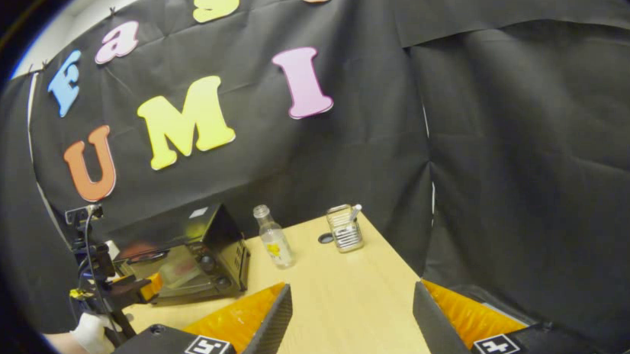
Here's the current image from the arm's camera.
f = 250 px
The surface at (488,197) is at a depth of 0.713 metres.
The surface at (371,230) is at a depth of 0.677 metres.
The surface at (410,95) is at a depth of 0.902 metres.
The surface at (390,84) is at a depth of 0.888 metres.
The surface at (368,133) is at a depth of 0.924 metres.
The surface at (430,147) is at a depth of 0.950 metres.
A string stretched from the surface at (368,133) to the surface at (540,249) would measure 0.808 metres.
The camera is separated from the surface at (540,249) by 0.512 metres.
